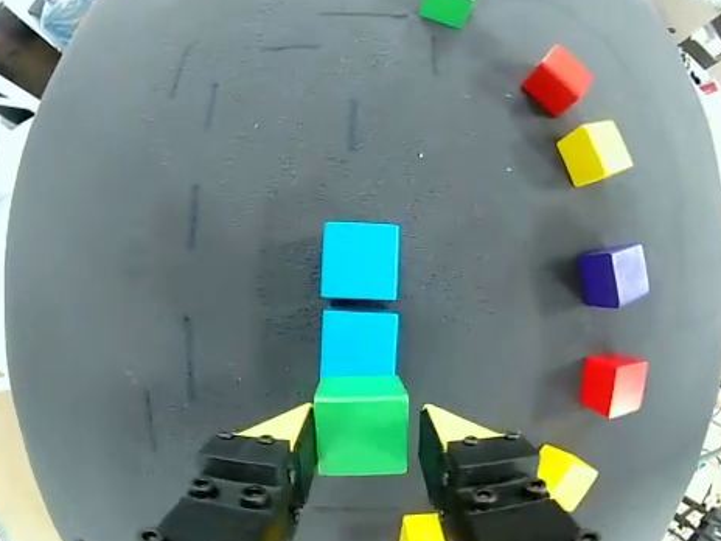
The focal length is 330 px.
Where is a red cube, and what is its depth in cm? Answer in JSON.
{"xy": [558, 83], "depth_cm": 13.6}
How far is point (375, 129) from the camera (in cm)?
15.8
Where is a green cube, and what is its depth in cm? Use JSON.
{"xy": [361, 411], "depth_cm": 9.7}
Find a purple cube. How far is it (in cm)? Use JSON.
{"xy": [613, 271], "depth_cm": 13.3}
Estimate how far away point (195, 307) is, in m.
0.154
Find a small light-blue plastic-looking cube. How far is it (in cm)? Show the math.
Position in the image: (358, 251)
Edges: (322, 261), (398, 261)
Size in the image = 398 - 322 = 76 px
Actual size ≈ 3.0 cm
Depth = focal length × actual size / size in the image = 330 × 3.0 / 76 = 13.0 cm
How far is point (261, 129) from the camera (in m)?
0.156
